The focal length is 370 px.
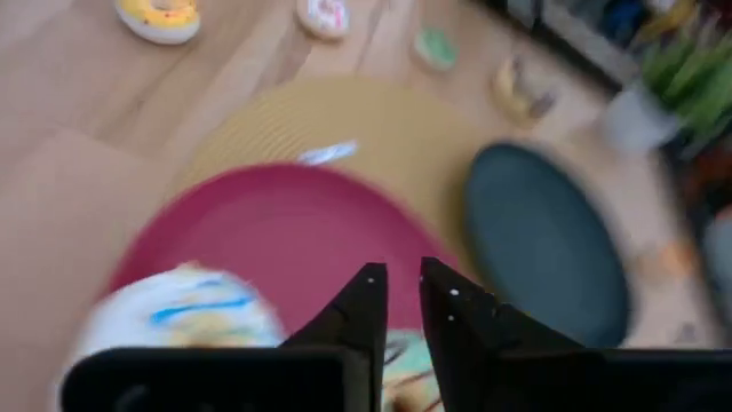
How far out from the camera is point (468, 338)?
0.225ft

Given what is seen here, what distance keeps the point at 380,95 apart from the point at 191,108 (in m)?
0.157

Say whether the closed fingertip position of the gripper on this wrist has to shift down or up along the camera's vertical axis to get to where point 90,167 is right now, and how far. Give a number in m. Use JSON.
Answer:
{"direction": "up", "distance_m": 0.039}

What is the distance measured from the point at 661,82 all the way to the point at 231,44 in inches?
20.10

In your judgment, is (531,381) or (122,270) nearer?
(531,381)

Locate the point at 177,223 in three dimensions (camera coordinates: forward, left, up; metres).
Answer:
(0.178, 0.091, -0.008)

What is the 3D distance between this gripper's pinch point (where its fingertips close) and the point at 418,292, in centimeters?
13.4

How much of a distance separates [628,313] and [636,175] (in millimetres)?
279

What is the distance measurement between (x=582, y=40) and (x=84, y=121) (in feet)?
2.206

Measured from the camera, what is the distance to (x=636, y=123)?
481 mm

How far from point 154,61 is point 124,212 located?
0.108 m

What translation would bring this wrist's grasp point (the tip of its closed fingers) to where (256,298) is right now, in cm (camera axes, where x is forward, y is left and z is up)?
(8.2, 6.8, -2.8)

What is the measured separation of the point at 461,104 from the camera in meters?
0.380

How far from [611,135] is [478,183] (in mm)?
330

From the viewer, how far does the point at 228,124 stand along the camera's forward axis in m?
0.237

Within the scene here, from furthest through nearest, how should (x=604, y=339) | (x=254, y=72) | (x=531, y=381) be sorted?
(x=604, y=339)
(x=254, y=72)
(x=531, y=381)

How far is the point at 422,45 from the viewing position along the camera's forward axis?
396 mm

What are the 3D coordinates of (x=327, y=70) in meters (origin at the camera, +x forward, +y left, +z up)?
(0.306, 0.033, 0.114)

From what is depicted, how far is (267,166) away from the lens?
214 millimetres

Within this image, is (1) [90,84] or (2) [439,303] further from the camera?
(1) [90,84]

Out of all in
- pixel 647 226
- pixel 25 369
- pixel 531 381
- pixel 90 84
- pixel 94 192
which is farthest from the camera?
pixel 647 226

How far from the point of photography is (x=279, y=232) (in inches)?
8.44

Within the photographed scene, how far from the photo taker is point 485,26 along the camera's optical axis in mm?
495

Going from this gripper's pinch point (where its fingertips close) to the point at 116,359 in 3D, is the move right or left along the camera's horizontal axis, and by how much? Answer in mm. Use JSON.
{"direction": "left", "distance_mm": 34}

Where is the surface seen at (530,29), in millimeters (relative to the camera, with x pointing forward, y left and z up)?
(565, -251, 275)

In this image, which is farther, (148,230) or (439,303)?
(148,230)

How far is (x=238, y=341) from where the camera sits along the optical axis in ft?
0.504
